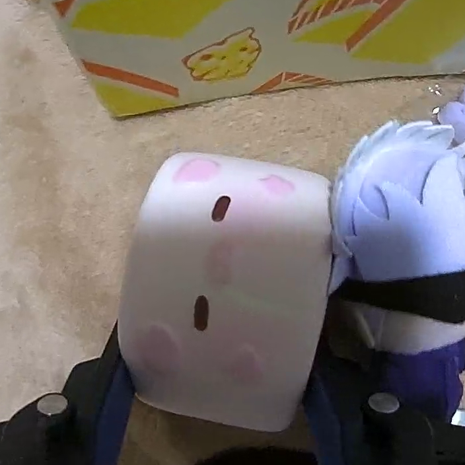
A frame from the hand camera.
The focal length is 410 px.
Determine the vector, in centimetres, from the camera's origin to the pink-and-white cube plush, with components along x right, y forward, z up. -> (0.1, 9.0, -1.6)
Taking the camera as the origin, where is the white-haired doll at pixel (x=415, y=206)? Express it as x, y, z in centimetres along x right, y forward, z up. -> (5.0, 9.5, 0.4)
